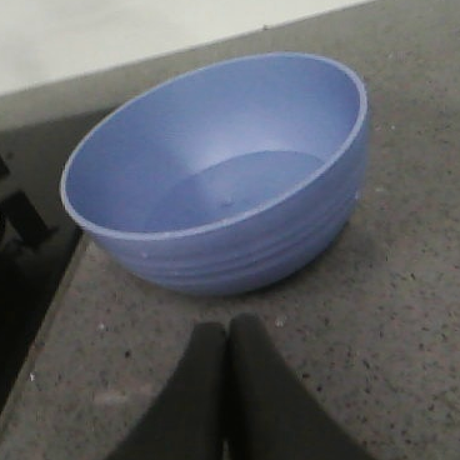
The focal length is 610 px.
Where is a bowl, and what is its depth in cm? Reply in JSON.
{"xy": [220, 179], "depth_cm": 35.0}
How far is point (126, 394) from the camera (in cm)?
27.2
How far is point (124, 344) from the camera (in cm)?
29.6
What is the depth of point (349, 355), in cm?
25.2
